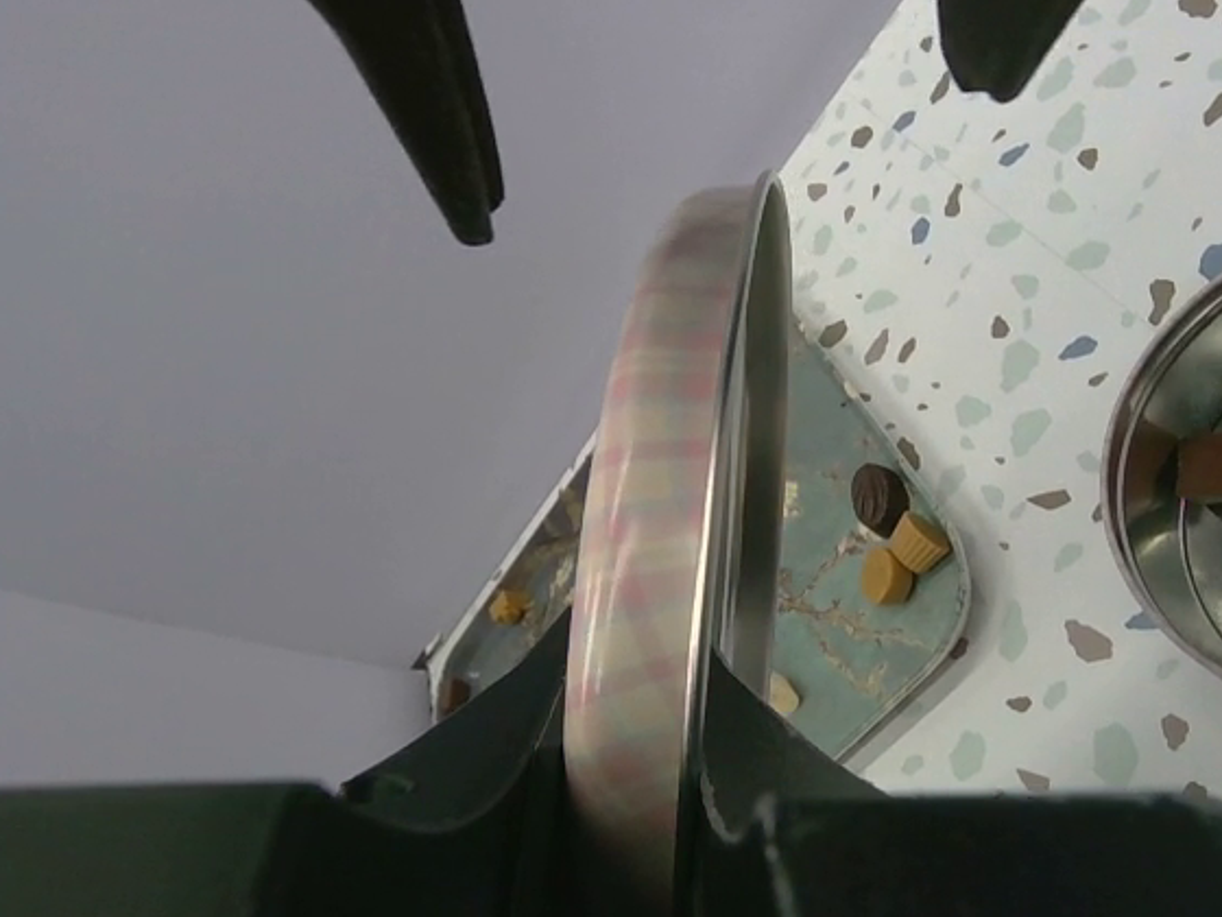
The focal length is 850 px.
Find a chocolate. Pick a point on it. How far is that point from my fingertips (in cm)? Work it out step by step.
Where the fingertips would meet: at (636, 615), depth ≈ 14.8 cm
Chocolate: at (880, 501), depth ≈ 38.5 cm
Ahead = object depth − fingertip depth = 38.5 − 14.8 = 23.7 cm
Right of the fingertips ≈ 9.7 cm
Down from the fingertips ≈ -1.2 cm
Distance = √(ahead² + right² + down²) = √(23.7² + 9.7² + (-1.2)²) = 25.6 cm
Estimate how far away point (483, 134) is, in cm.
7.5
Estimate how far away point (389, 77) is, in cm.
6.7
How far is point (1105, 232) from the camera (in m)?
0.355
